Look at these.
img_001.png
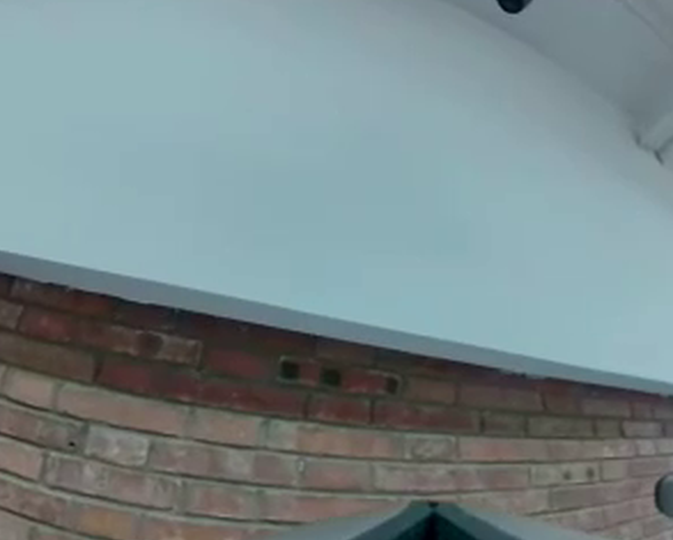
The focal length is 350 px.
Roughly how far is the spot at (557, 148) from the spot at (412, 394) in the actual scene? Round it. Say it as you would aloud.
Ninety-six centimetres
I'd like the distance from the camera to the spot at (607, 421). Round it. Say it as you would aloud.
Sixty-seven centimetres
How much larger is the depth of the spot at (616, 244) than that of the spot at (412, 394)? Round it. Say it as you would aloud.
Twenty centimetres
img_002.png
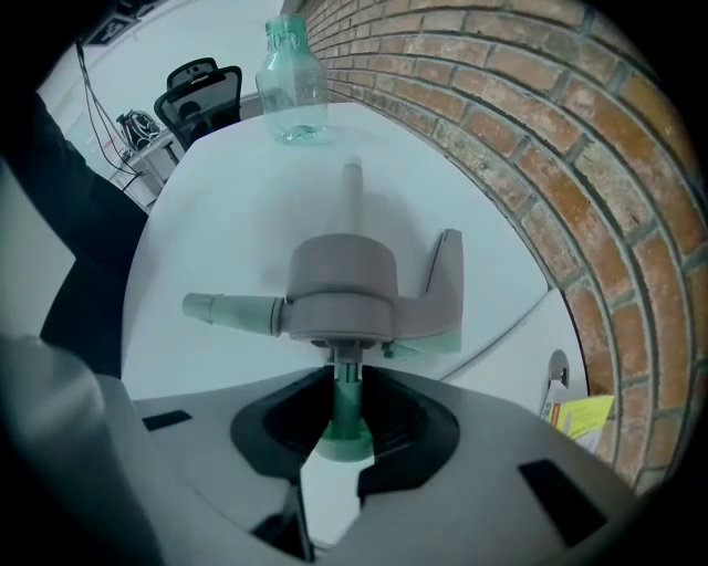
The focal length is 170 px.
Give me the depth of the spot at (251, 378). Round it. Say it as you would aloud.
Eleven centimetres
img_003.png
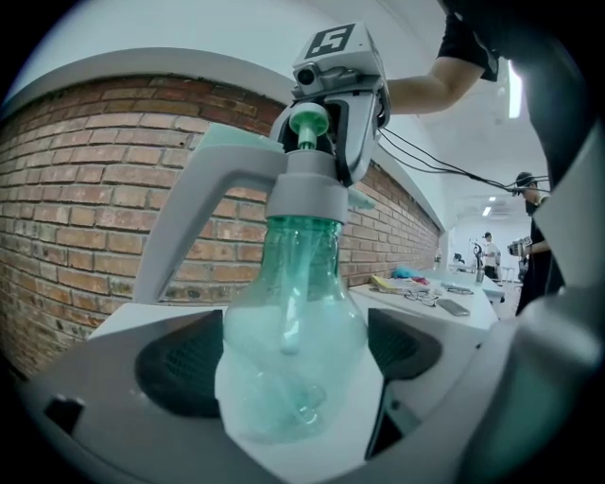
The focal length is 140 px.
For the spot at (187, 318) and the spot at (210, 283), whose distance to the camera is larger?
The spot at (210, 283)
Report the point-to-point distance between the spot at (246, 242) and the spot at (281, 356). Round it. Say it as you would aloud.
Thirty-seven centimetres
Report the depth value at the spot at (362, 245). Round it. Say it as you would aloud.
Sixty-eight centimetres
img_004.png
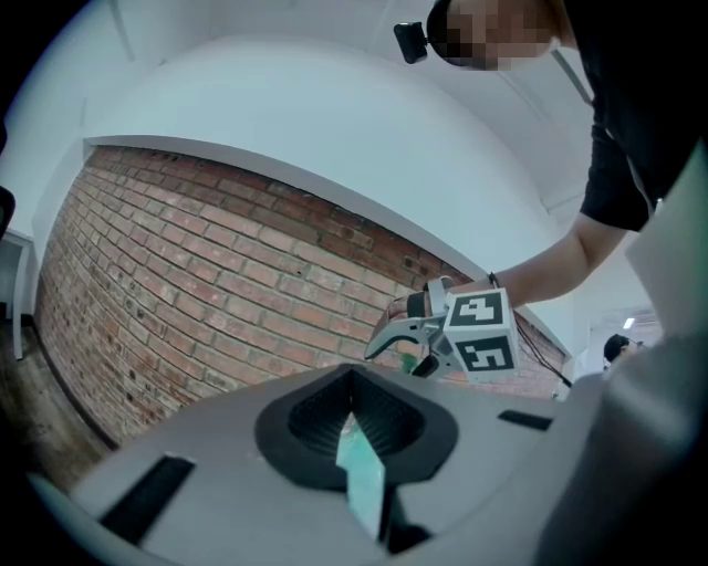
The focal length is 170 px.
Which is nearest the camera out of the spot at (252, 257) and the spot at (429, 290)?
The spot at (429, 290)
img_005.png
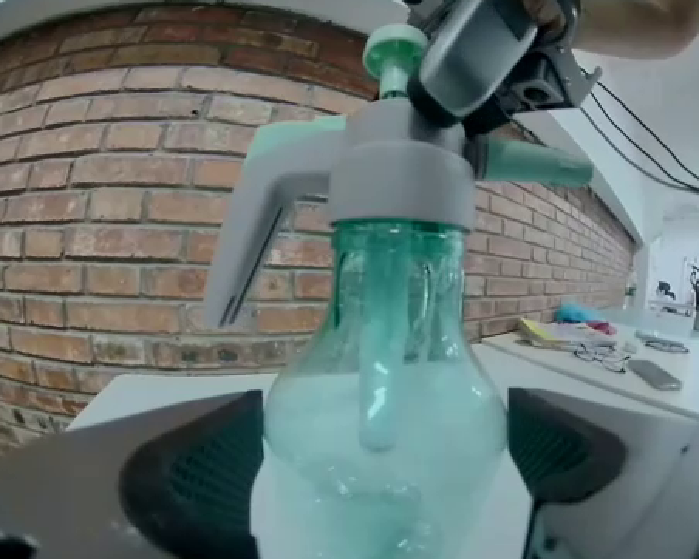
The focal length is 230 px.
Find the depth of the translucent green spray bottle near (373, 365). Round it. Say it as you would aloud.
Seven centimetres
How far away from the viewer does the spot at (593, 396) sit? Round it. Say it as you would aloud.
Twenty-four centimetres
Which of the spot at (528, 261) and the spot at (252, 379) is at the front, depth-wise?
The spot at (252, 379)
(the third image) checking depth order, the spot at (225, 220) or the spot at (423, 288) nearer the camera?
The spot at (225, 220)
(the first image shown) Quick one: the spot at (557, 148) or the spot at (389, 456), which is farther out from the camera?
The spot at (557, 148)
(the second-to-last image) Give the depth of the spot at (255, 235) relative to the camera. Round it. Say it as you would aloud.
Forty-seven centimetres
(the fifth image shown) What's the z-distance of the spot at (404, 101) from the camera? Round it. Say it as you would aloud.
Seven centimetres
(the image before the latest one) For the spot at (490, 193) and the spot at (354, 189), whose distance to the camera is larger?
The spot at (490, 193)
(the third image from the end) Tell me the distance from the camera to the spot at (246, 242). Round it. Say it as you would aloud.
Thirty-nine centimetres
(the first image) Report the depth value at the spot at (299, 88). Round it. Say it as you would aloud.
Seventy-nine centimetres
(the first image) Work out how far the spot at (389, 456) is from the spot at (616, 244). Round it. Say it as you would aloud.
Ninety centimetres
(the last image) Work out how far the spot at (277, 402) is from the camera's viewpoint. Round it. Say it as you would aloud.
Eight centimetres
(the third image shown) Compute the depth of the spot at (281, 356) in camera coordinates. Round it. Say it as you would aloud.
Six centimetres
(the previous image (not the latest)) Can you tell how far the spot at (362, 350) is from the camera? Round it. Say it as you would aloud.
Fifty-one centimetres
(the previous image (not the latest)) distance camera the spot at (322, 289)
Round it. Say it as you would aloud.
Fifty centimetres
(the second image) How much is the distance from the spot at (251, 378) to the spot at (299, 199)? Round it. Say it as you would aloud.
Twenty centimetres
